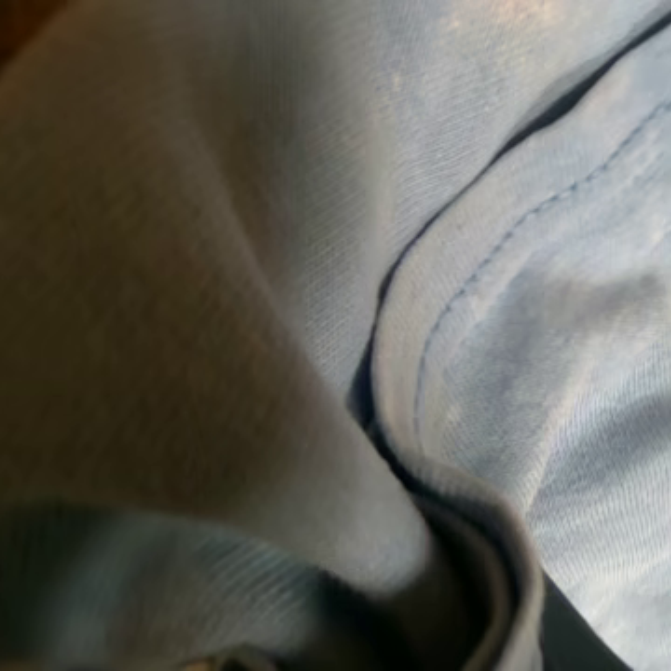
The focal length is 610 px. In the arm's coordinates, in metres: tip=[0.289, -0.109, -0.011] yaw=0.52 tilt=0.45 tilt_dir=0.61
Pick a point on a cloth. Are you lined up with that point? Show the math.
Cloth: pixel (220, 304)
Going straight down, the gripper lands at: (421, 551)
Offset right in the image ≈ -0.027 m
Offset up in the image ≈ 0.050 m
Image right, in the arm's axes = (cos(yaw), sin(yaw)) = (cos(0.52), sin(0.52)) = (0.868, 0.497)
Image up, in the arm's axes = (-sin(yaw), cos(yaw)) = (-0.497, 0.868)
Move = offset right · image right + offset up · image up = -0.027 · (0.868, 0.497) + 0.050 · (-0.497, 0.868) = (-0.048, 0.030) m
Goal = tip + move = (0.289, -0.109) + (-0.048, 0.030) = (0.241, -0.079) m
Distance to move = √((-0.048)² + 0.030²) = 0.057 m
Lined up (within 0.02 m)? 0.057 ≥ 0.02, so no
